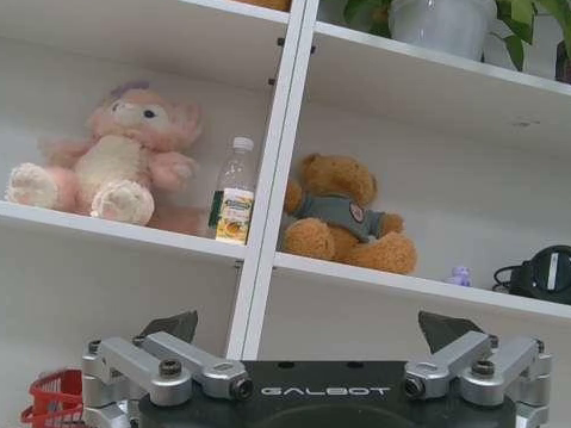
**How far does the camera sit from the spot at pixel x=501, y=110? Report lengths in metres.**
0.81 m.

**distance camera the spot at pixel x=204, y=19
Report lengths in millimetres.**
695 mm.

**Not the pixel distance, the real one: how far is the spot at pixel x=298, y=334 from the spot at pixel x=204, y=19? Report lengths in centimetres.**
55 cm.

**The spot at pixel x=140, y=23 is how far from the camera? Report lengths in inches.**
29 in.

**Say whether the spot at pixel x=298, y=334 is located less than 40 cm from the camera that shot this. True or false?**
False.

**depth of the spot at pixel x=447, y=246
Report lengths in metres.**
0.91 m.

